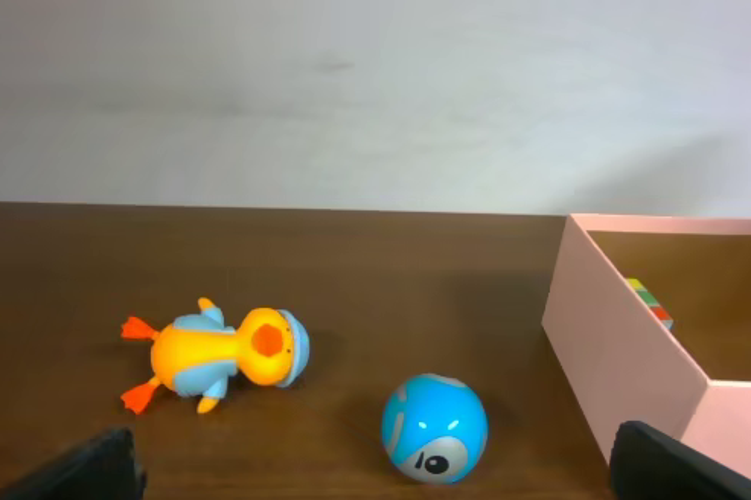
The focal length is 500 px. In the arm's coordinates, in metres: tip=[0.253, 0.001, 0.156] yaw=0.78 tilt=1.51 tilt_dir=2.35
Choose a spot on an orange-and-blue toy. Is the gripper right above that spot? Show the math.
Orange-and-blue toy: at (201, 349)
Where the gripper would land: below the picture
Error right in the picture ≈ -0.109 m
Error up in the picture ≈ 0.181 m
Picture right, in the arm's axes = (cos(yaw), sin(yaw)) = (cos(0.78), sin(0.78)) = (0.711, 0.703)
Picture up, in the arm's axes = (-sin(yaw), cos(yaw)) = (-0.703, 0.711)
Move = error right * picture right + error up * picture up = -0.109 * (0.711, 0.703) + 0.181 * (-0.703, 0.711) = (-0.205, 0.052) m
New position = tip + move = (0.253, 0.001) + (-0.205, 0.052) = (0.048, 0.053) m
Length of the move = sqrt((-0.205)^2 + 0.052^2) = 0.211 m
Lined up (within 0.02 m)? 0.211 >= 0.02, so no
